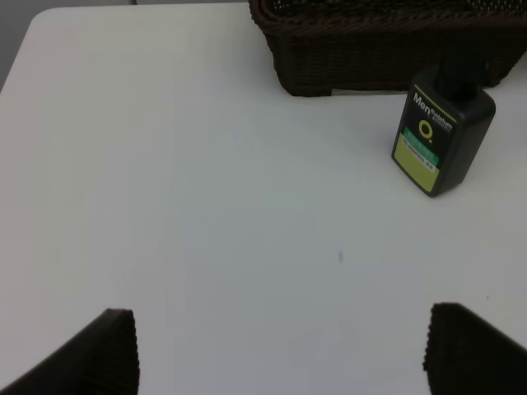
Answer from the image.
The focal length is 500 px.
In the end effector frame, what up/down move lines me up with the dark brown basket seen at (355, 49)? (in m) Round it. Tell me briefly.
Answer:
A correction of 0.02 metres up.
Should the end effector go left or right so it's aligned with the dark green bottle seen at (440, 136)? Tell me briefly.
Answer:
Right.
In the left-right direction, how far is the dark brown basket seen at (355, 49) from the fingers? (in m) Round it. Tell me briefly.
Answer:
Close to 0.08 metres to the right.
